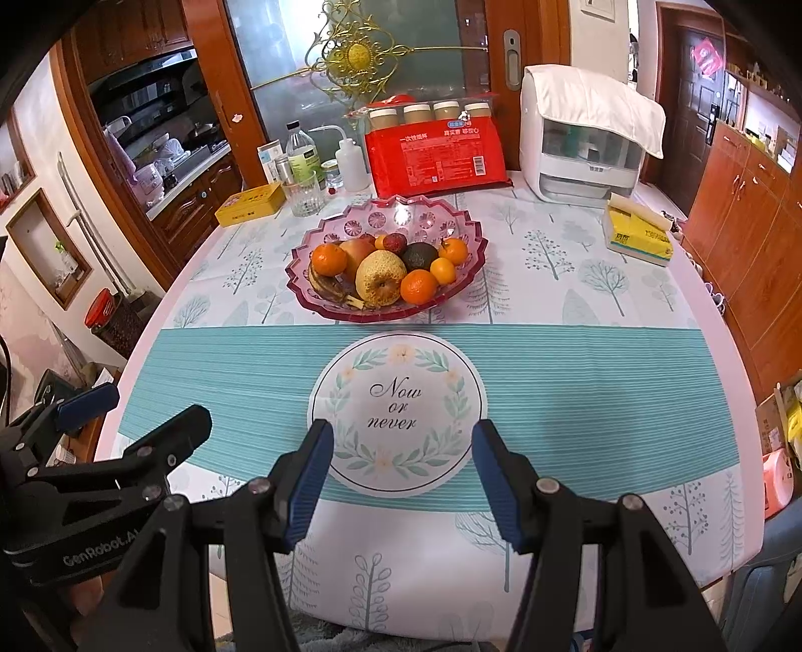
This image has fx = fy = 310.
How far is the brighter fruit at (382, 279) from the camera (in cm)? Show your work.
Physical size: about 5.7 cm
Edges: (356, 272), (400, 284)
Size in the image = sqrt((400 - 356)^2 + (284 - 272)^2) = 46 px
Depth = focal length * physical size / size in the image = 310 * 5.7 / 46 = 38.4 cm
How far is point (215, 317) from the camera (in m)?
0.469
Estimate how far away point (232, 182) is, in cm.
152.9
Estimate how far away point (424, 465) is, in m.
0.295
